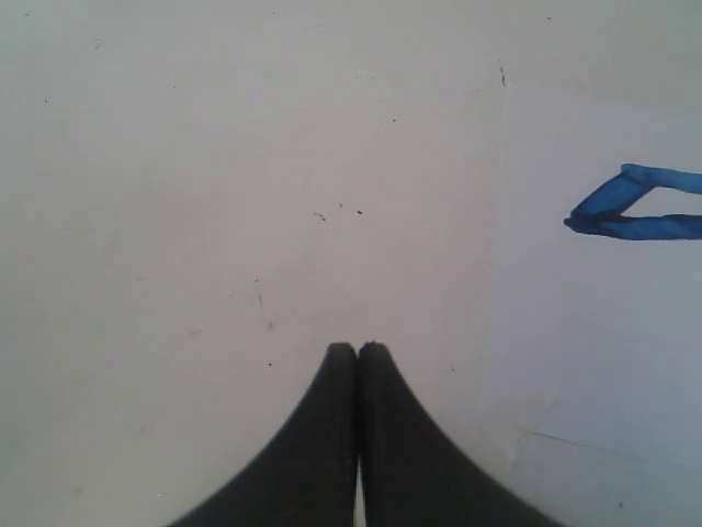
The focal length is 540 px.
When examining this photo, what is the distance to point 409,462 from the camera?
0.073 meters

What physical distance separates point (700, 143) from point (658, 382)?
236 mm

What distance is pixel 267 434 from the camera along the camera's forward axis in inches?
8.98

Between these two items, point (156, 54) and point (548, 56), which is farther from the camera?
point (548, 56)

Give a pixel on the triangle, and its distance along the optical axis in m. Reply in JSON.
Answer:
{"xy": [642, 210], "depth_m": 0.351}

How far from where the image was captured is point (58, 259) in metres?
0.285

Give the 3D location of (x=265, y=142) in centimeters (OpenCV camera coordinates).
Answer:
(-5.7, -6.6, 36.8)

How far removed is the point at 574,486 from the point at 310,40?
1.273ft

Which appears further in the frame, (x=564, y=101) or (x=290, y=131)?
(x=564, y=101)

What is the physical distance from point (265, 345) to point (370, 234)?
94 mm

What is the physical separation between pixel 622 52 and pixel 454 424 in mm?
422

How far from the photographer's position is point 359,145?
0.374 metres

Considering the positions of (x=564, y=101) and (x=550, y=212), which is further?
(x=564, y=101)

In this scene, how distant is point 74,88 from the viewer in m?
0.394

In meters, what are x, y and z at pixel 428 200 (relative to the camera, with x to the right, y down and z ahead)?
(0.050, -0.024, 0.341)

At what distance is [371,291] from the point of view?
28.6cm

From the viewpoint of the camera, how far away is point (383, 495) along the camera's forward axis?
2.57 inches

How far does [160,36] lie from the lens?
45.3 cm
